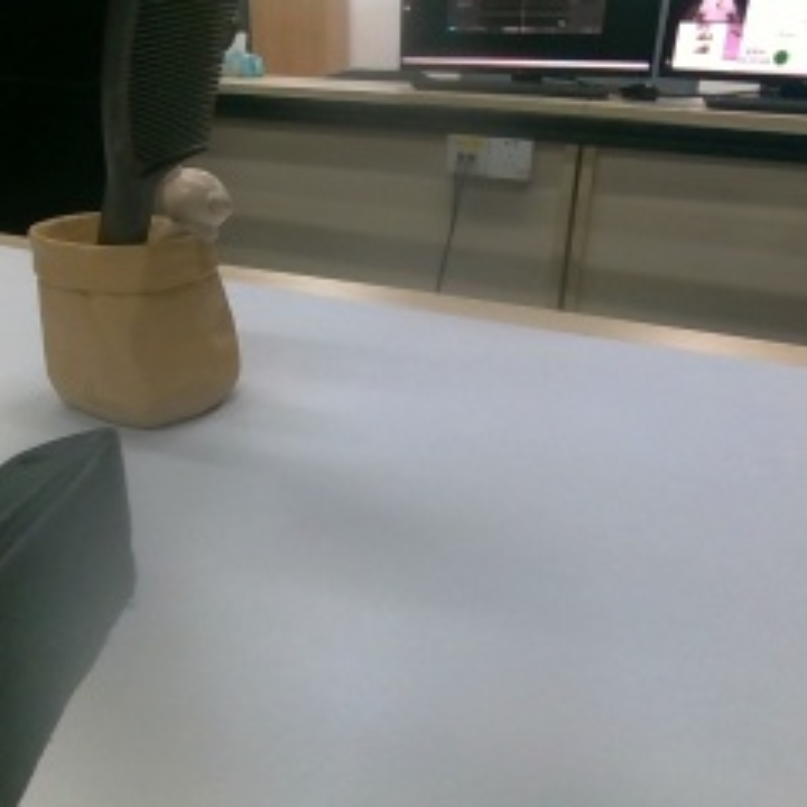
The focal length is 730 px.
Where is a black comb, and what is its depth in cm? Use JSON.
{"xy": [166, 35], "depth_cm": 23.2}
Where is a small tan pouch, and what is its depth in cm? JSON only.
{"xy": [136, 317], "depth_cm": 28.9}
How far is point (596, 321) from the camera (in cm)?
53.0
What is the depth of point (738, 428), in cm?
32.6
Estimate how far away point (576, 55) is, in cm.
166.5
